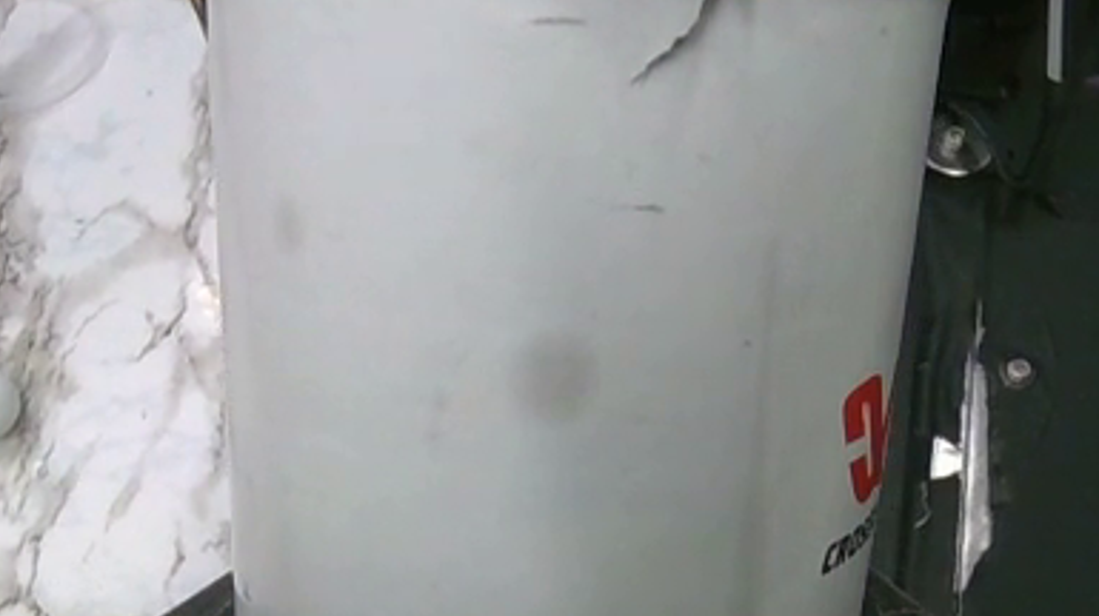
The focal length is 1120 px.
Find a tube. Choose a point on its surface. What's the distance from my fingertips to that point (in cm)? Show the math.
Where the fingertips would meet: at (556, 574), depth ≈ 14.9 cm
Tube: at (569, 449), depth ≈ 7.8 cm
Forward = object depth − fingertip depth = 7.8 − 14.9 = -7.1 cm
Right of the fingertips ≈ 0.4 cm
Down from the fingertips ≈ -1.8 cm
Straight-line distance = √(forward² + right² + down²) = √((-7.1)² + 0.4² + (-1.8)²) = 7.3 cm
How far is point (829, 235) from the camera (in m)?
0.080
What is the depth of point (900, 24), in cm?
7.9
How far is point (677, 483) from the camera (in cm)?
8.1
